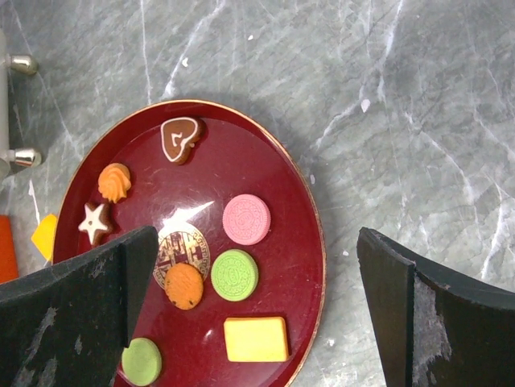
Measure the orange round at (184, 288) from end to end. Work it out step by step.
Actual span: about 4.2 cm
Edges: (184, 263), (184, 309)
Span in the image = 309 - 263 = 46 px
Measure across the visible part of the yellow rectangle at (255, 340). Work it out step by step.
Actual span: about 3.6 cm
Edges: (255, 318), (256, 361)
Span in the image = sqrt((256 - 255)^2 + (361 - 318)^2) = 43 px
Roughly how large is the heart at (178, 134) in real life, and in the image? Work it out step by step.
Actual span: about 4.5 cm
Edges: (167, 158), (188, 117)
Span in the image = sqrt((188 - 167)^2 + (158 - 117)^2) = 46 px
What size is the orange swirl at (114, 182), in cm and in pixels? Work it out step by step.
Actual span: about 4.2 cm
Edges: (114, 163), (114, 202)
Span in the image = 202 - 163 = 39 px
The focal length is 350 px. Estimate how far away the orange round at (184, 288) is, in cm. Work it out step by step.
Depth = focal length * actual span / span in the image = 350 * 4.2 / 46 = 32.0 cm
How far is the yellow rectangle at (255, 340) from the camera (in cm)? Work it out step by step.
Depth = focal length * actual span / span in the image = 350 * 3.6 / 43 = 29.3 cm
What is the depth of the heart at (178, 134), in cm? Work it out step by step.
Depth = focal length * actual span / span in the image = 350 * 4.5 / 46 = 34.2 cm
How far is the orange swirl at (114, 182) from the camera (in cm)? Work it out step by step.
Depth = focal length * actual span / span in the image = 350 * 4.2 / 39 = 37.7 cm
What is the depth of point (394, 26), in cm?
28.7
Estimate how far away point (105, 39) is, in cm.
41.4
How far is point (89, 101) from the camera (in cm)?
41.5
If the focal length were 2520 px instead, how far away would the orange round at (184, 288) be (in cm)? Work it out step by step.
Depth = focal length * actual span / span in the image = 2520 * 4.2 / 46 = 230.1 cm
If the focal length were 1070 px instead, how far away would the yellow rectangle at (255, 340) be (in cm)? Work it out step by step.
Depth = focal length * actual span / span in the image = 1070 * 3.6 / 43 = 89.6 cm
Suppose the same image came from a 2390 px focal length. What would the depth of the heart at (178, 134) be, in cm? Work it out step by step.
Depth = focal length * actual span / span in the image = 2390 * 4.5 / 46 = 233.8 cm
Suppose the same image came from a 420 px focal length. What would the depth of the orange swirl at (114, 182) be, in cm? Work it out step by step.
Depth = focal length * actual span / span in the image = 420 * 4.2 / 39 = 45.2 cm
